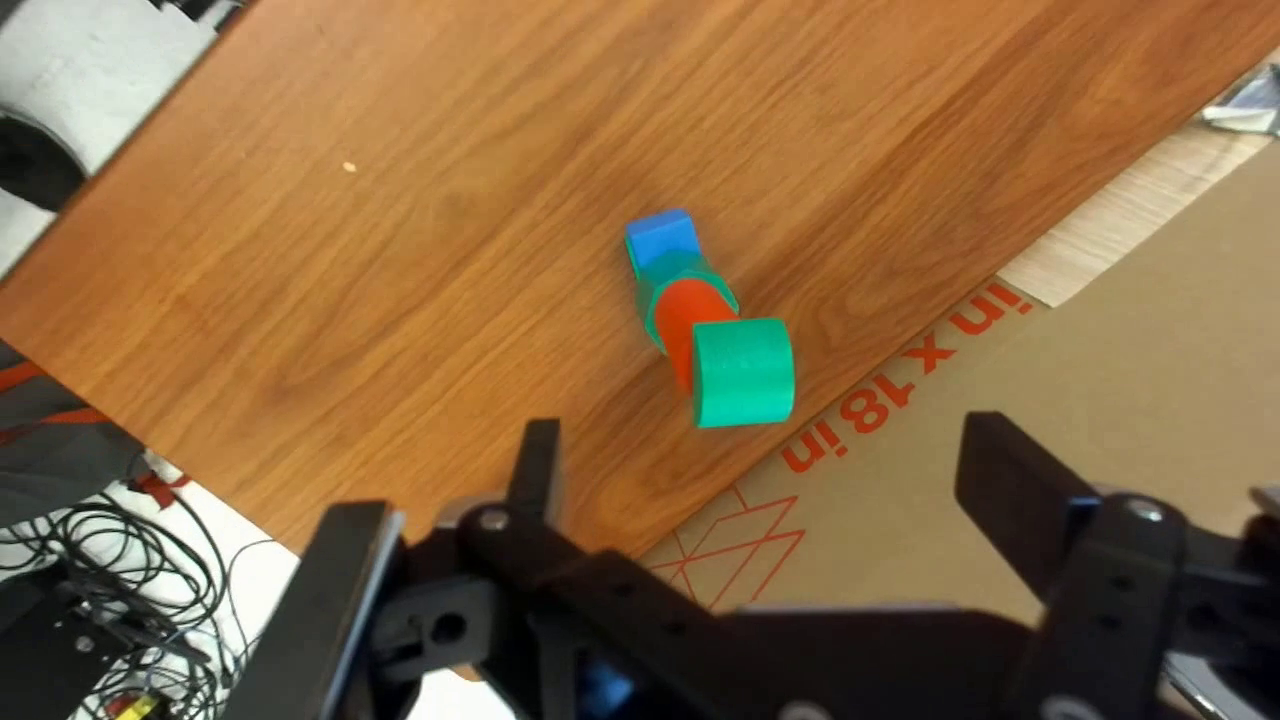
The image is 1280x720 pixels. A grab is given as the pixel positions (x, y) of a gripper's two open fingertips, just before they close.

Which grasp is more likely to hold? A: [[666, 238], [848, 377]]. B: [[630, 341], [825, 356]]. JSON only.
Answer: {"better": "B", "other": "slips"}

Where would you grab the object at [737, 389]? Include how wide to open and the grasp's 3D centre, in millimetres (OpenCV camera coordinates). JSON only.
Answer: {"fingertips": [[653, 353], [802, 349]], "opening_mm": 52, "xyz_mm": [31, -3, 254]}

